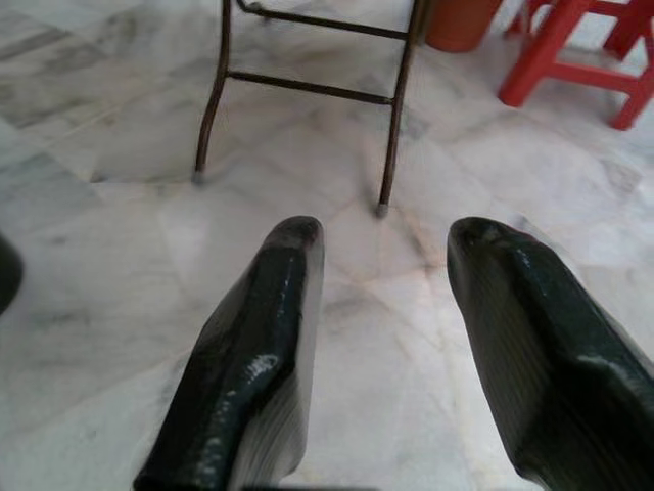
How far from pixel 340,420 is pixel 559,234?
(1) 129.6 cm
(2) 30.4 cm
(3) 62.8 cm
3
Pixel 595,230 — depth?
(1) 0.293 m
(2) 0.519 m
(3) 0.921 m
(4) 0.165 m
3
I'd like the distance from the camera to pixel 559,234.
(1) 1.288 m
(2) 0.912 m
2
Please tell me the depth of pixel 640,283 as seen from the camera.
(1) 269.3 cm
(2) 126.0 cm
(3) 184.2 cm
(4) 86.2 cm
4
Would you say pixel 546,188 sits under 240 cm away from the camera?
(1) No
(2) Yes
2
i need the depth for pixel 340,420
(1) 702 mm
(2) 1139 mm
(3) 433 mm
1
